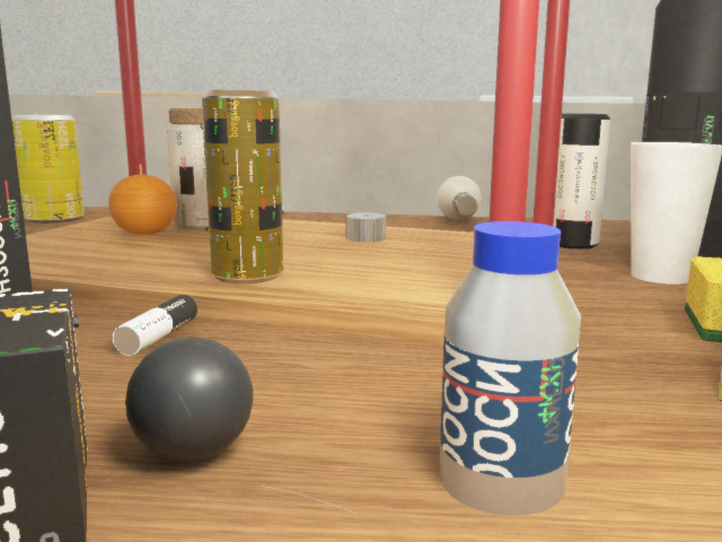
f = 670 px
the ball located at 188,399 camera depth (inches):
9.8
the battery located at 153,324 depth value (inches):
15.5
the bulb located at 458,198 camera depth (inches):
30.5
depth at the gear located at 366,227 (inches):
24.6
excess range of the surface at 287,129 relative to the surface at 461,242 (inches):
21.8
